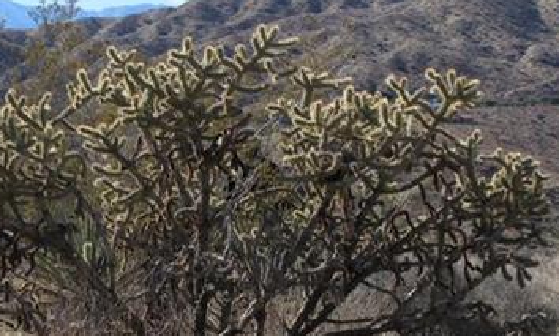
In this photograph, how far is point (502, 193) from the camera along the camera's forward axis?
25.2 ft

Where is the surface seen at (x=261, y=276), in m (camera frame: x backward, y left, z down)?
(-7.09, 0.11, 0.65)

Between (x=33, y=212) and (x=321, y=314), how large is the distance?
7.66 feet

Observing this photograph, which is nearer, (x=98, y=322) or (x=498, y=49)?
(x=98, y=322)

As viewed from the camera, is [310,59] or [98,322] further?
[310,59]

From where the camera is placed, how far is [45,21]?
21.4m

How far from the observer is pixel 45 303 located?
300 inches

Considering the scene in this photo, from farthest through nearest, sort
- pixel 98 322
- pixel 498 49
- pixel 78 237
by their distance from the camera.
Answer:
pixel 498 49, pixel 78 237, pixel 98 322

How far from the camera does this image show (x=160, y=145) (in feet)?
24.4

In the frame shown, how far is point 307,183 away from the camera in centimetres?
767

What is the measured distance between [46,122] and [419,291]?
259 cm

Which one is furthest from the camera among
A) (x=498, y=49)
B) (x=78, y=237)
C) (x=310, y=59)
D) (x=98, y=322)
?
(x=498, y=49)

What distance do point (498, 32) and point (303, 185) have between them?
7143 cm

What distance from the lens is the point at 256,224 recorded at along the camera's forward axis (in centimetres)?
780

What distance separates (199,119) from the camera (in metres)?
7.21

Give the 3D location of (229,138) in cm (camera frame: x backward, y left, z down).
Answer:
(-748, 31, -19)

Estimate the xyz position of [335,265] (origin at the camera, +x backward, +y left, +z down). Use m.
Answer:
(-7.34, -0.35, 0.60)

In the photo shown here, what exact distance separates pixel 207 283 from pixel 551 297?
9.25m

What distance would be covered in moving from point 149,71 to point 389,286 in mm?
6007

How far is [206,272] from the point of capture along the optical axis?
708 centimetres

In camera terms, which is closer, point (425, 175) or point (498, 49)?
point (425, 175)

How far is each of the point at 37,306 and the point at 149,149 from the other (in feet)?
4.03

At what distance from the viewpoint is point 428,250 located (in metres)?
7.71
